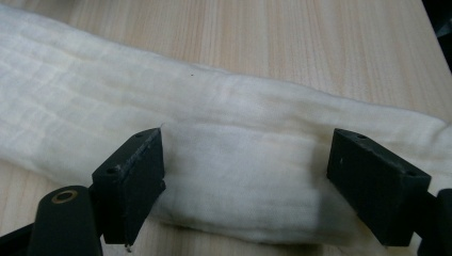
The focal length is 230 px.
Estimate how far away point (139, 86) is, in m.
0.124
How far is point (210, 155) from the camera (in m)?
0.094
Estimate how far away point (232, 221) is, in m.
0.100
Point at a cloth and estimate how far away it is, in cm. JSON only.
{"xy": [107, 91], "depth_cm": 12.3}
